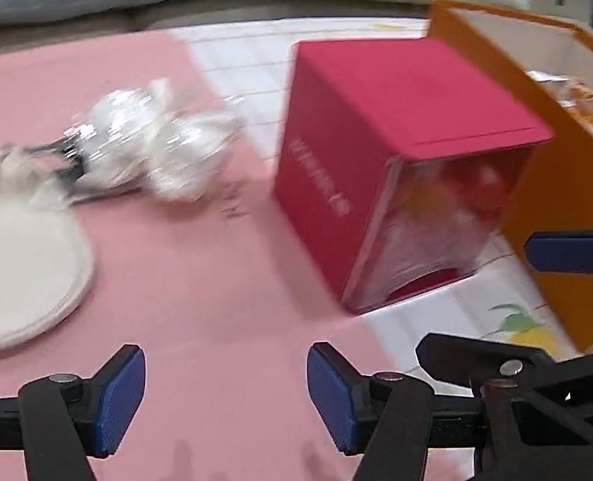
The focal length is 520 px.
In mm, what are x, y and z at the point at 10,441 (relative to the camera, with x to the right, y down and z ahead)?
(-54, 40, 83)

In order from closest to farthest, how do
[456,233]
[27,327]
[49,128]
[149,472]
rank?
[149,472]
[27,327]
[456,233]
[49,128]

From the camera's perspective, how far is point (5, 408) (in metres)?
0.085

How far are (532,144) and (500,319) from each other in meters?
0.117

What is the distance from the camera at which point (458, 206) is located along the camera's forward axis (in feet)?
0.913

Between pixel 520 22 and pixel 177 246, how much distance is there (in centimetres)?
39.0

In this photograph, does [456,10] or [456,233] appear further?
[456,10]

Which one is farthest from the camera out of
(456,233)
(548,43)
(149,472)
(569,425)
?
(548,43)

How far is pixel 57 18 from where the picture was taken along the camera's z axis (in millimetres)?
505

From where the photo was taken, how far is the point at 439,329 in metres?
0.303

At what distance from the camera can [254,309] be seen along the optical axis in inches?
11.41

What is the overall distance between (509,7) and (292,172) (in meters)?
0.646

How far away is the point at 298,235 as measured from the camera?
329 mm

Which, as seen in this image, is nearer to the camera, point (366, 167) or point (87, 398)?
point (87, 398)

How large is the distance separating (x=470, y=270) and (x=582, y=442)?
0.272 m

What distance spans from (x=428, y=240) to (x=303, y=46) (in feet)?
0.429

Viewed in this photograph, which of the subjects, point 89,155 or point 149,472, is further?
point 89,155

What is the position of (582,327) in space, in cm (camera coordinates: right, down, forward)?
(19.2, 5.7, 30.2)

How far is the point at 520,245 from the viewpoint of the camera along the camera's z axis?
354mm

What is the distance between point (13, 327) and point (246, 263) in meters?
0.142

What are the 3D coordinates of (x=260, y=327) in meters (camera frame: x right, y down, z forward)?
(-0.019, 0.048, 0.283)

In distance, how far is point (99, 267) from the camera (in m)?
0.290

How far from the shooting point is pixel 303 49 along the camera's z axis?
275 mm
